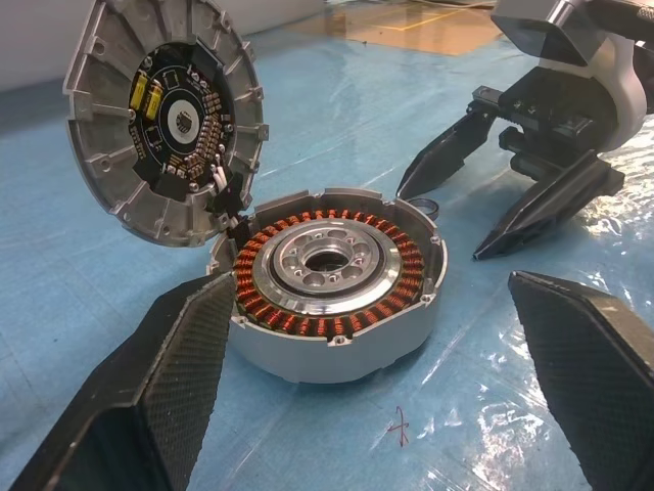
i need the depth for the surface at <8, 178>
I'd say 0.306 m.
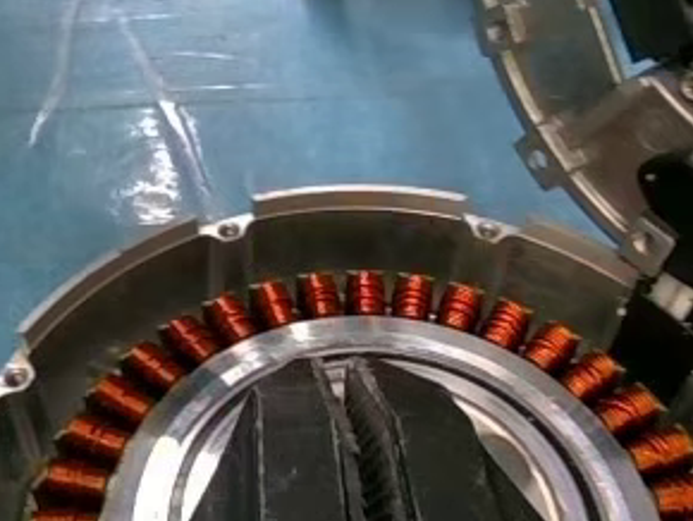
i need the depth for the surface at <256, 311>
I'd say 0.125 m.
